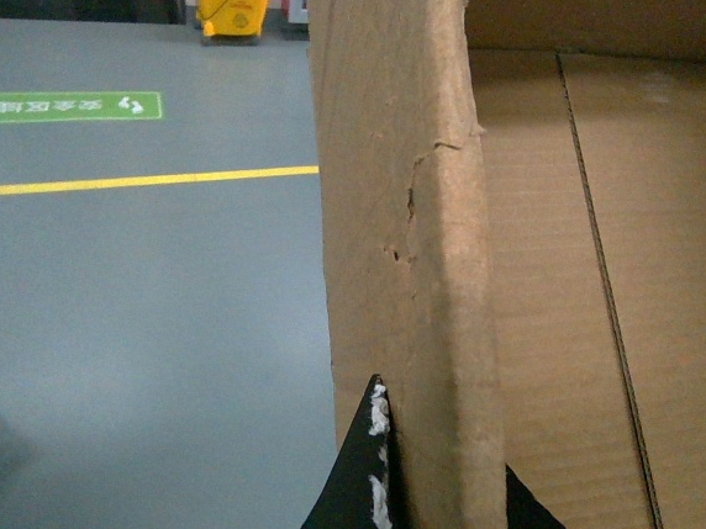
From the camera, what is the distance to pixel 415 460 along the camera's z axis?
0.243ft

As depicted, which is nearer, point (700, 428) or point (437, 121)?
point (437, 121)

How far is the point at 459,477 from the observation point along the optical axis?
6.3cm

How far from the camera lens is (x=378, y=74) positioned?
0.092m

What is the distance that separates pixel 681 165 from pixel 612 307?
109 millimetres

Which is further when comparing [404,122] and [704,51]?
[704,51]

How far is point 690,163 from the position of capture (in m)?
0.304

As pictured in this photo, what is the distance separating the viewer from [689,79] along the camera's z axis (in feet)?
1.062

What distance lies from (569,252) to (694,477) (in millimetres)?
127

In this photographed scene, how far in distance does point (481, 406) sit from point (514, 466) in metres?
0.192

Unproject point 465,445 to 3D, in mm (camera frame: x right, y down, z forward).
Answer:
(14, 22, 61)

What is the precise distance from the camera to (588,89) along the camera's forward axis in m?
0.305

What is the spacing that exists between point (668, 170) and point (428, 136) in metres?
0.294

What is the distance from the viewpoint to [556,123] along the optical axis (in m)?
0.294

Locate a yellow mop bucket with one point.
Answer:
(232, 3)

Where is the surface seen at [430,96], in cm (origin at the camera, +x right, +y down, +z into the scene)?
(1.1, -2.3, 6.9)

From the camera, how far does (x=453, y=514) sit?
0.064m
